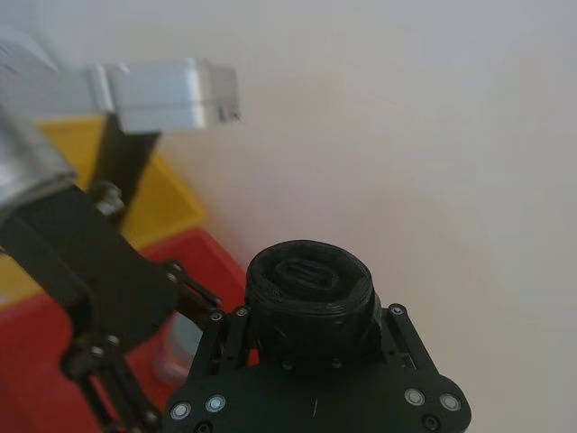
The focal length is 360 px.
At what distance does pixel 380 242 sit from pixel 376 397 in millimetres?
240

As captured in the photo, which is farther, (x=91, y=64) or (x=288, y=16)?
(x=91, y=64)

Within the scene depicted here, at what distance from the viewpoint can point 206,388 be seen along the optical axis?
4.15 inches

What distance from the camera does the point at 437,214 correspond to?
29.2 centimetres

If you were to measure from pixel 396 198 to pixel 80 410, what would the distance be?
0.312 m

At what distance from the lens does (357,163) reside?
32.2 cm

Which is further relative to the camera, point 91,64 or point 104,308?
point 91,64

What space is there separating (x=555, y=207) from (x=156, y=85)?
0.874ft

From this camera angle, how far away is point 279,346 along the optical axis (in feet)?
0.403

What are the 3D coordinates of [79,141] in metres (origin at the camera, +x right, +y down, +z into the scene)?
(-0.219, -0.078, 0.366)

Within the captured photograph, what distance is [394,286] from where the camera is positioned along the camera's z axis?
33.2cm

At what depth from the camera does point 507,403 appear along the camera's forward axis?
294 millimetres

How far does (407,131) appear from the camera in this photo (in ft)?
0.950

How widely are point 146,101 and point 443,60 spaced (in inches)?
8.82

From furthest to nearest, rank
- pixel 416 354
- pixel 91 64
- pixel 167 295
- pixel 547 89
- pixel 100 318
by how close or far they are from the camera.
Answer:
pixel 91 64 > pixel 547 89 > pixel 167 295 > pixel 100 318 > pixel 416 354

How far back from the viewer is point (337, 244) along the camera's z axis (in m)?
0.357

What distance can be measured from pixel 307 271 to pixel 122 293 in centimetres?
9.8

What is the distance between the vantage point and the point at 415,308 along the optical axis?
0.324 m

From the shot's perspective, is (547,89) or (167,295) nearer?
(167,295)

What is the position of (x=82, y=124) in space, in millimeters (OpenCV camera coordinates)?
(-210, -93, 355)

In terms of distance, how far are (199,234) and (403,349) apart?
29.6cm

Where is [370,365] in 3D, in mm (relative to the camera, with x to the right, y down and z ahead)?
(25, 46, 108)

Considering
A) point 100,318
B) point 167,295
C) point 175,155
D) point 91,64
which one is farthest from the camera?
point 91,64
